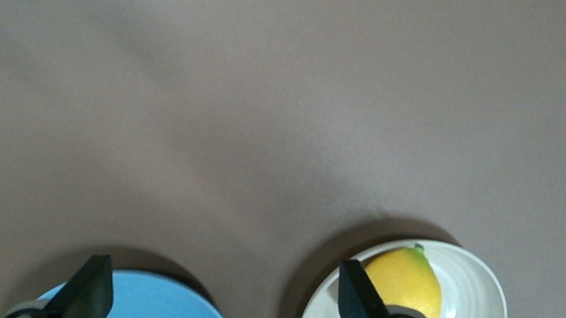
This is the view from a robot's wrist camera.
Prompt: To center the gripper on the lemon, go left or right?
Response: Right.

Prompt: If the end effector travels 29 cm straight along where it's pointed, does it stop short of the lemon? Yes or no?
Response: No.

